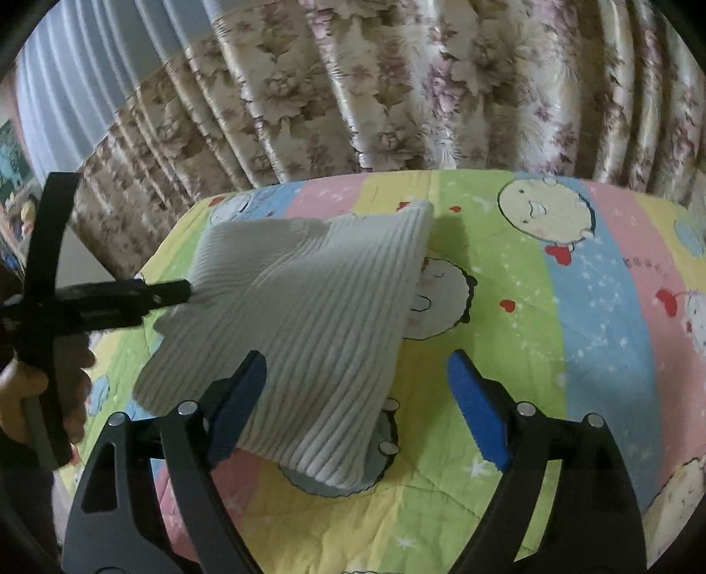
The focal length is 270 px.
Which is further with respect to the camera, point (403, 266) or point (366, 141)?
point (366, 141)

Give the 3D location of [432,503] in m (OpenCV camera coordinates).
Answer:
(0.053, 0.146, 0.131)

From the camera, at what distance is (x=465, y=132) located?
43.1 centimetres

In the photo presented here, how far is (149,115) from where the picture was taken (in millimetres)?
515

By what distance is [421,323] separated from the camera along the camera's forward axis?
0.747 ft

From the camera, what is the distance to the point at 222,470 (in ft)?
0.57

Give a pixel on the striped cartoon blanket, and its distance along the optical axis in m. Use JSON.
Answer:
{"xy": [529, 309], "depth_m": 0.204}

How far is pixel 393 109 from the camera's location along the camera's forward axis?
0.53 m

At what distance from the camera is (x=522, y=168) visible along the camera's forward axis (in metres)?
0.50

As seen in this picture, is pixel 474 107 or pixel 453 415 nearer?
pixel 453 415

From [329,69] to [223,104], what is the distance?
0.32 metres

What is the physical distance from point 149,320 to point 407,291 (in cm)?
38.1

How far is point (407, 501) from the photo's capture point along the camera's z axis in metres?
0.14

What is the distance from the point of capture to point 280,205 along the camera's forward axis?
0.42m

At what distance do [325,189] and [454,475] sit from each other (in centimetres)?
40.7

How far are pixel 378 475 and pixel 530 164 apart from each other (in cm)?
62.8

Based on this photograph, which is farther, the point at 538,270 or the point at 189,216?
the point at 189,216

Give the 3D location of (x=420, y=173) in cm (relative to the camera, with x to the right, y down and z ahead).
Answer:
(10.1, -16.2, 37.7)
